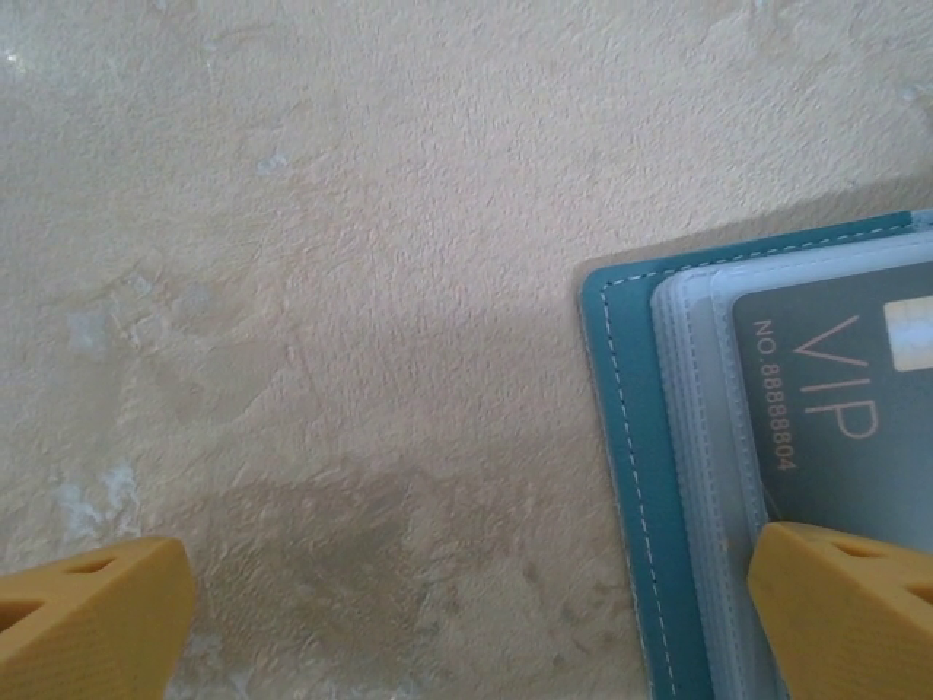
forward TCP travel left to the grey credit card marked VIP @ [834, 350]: 0.5 inches
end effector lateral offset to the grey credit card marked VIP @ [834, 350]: right 2.4 inches
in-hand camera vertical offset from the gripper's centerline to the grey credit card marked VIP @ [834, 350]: up 1.2 inches
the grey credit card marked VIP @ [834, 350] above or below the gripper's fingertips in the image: above
